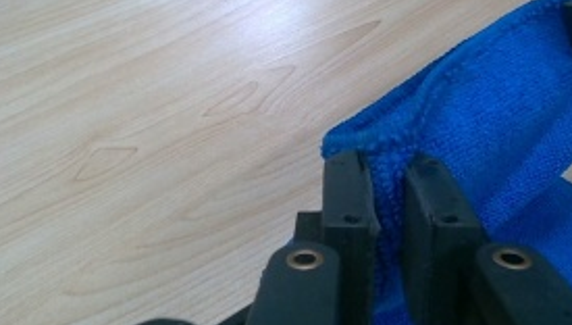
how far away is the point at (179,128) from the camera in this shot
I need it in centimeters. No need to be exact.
About 24cm
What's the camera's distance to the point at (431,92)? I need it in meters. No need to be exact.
About 0.12m
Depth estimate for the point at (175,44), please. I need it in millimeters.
About 281mm
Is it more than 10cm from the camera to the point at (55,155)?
Yes
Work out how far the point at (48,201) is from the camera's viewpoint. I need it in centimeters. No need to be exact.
About 22cm
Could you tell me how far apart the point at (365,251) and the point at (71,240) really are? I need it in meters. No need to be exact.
About 0.17m
